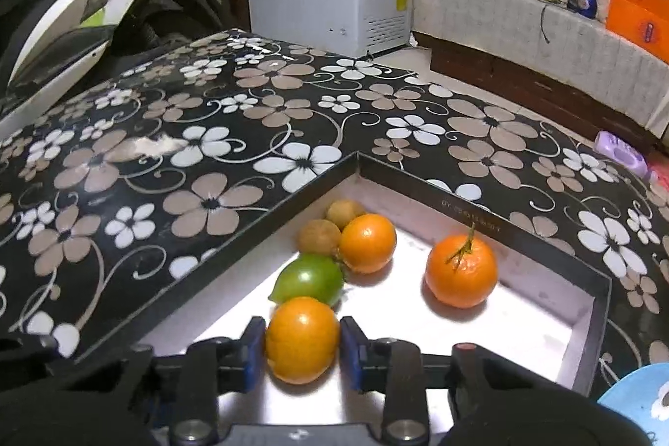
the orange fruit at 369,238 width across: 2.9 cm
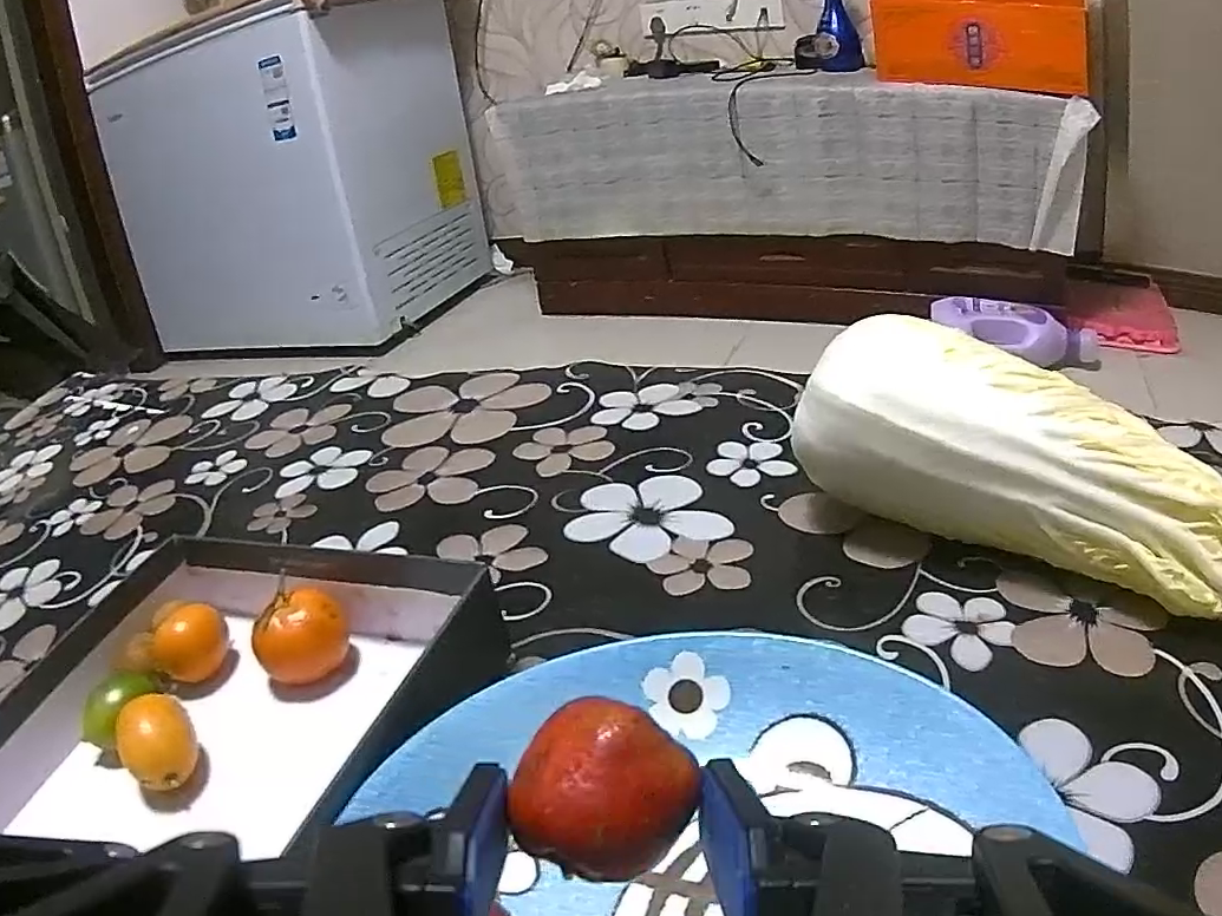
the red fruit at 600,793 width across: 2.9 cm
